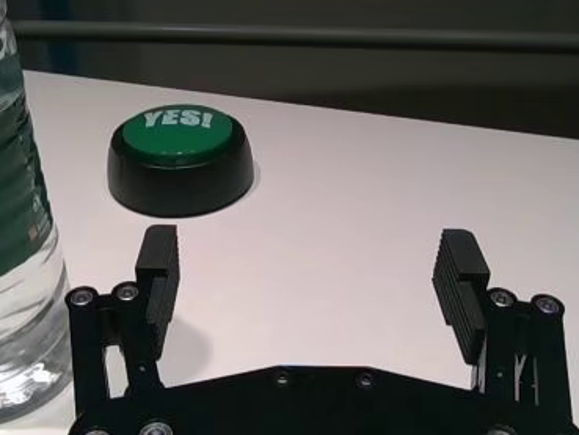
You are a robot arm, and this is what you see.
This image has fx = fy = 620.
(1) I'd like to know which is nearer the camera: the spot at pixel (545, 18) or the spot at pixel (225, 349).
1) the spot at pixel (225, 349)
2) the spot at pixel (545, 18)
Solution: 1) the spot at pixel (225, 349)
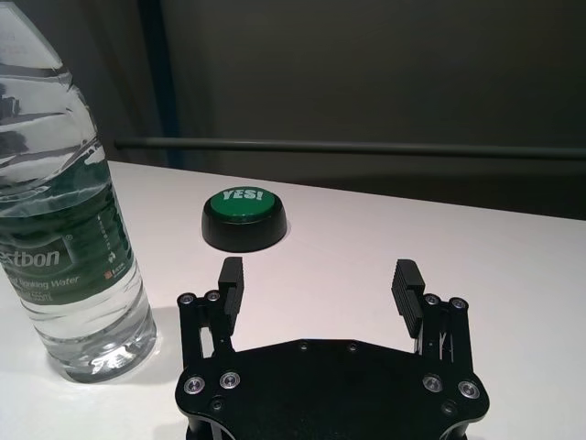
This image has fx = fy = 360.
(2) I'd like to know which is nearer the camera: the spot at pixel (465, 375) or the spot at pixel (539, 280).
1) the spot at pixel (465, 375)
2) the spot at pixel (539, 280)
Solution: 1) the spot at pixel (465, 375)
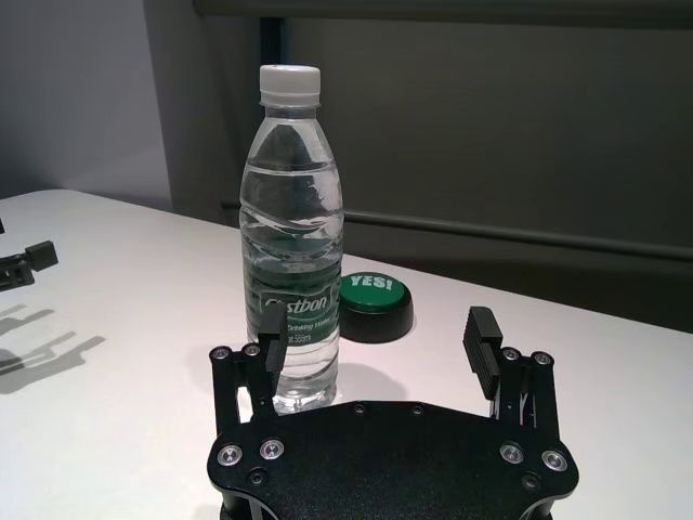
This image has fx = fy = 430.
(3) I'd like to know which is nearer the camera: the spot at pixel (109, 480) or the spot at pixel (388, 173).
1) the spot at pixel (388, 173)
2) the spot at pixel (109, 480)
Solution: 2) the spot at pixel (109, 480)
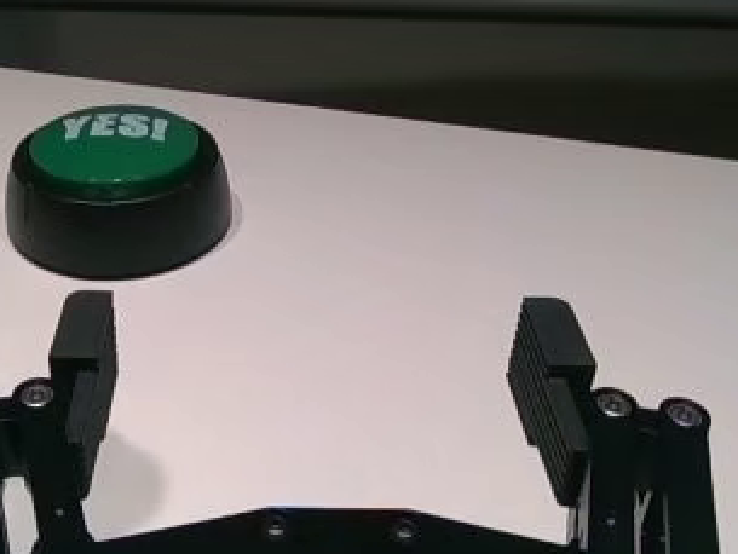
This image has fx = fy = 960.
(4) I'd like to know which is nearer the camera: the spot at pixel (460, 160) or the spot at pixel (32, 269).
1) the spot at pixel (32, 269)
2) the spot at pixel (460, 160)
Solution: 1) the spot at pixel (32, 269)
